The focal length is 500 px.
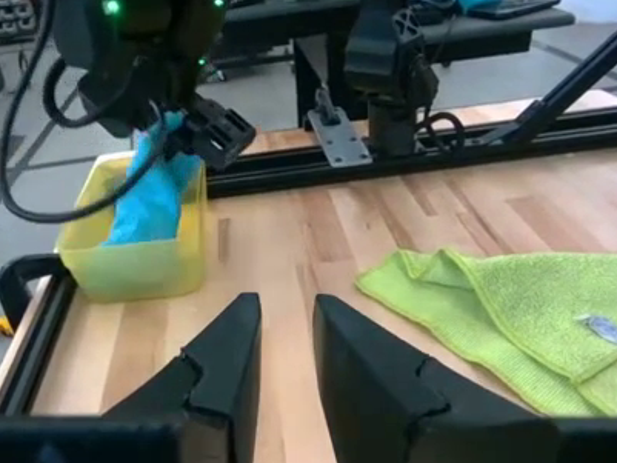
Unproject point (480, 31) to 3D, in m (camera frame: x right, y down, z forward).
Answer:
(0.295, -0.348, 0.907)

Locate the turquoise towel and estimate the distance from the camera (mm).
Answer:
[148,200], 447 mm

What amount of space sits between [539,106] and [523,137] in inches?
1.46

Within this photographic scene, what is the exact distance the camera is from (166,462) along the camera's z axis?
1.34 inches

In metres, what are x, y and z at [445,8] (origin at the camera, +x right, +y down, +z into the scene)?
(0.248, -0.413, 0.956)

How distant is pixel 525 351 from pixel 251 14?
0.67 metres

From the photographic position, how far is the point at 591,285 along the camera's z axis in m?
0.41

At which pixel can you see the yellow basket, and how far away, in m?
[137,260], 0.422 m

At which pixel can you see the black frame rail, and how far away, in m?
(576, 139), 0.630 m

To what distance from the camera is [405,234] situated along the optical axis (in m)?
0.52

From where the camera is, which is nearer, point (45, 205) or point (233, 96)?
point (45, 205)

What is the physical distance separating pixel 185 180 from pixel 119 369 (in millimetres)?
198

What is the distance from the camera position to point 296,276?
472 millimetres

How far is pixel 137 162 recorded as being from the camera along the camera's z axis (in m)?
0.43

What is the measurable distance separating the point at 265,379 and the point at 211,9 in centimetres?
27.0

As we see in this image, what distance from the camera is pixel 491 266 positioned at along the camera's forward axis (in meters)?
0.41

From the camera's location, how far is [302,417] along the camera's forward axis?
0.34m

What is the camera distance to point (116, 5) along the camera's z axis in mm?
283

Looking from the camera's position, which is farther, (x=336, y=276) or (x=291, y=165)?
(x=291, y=165)

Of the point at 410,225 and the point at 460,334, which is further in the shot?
the point at 410,225
